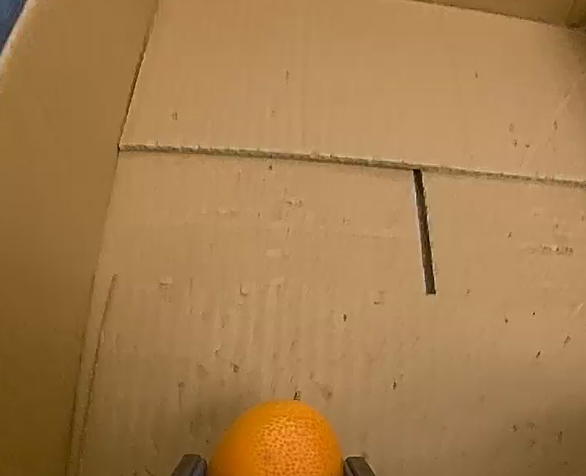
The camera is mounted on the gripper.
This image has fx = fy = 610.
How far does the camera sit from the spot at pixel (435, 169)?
About 27.1 centimeters
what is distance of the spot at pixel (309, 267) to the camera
About 24.1 centimeters
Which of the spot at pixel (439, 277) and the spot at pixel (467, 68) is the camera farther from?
The spot at pixel (467, 68)
